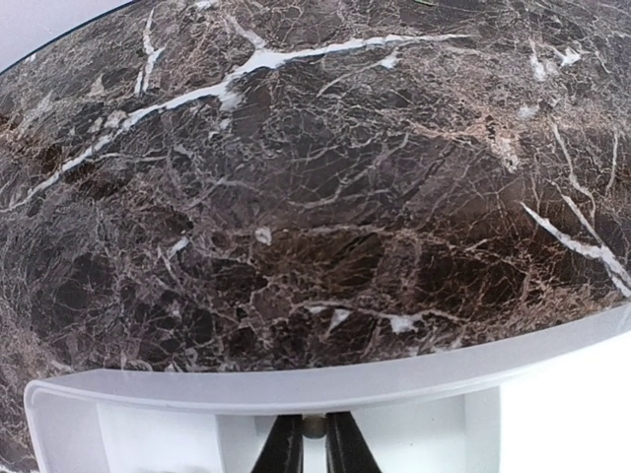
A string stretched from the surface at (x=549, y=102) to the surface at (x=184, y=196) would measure 17 cm.
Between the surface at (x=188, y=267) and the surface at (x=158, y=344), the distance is 4 cm.
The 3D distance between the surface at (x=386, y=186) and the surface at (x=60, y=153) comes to 18 cm.
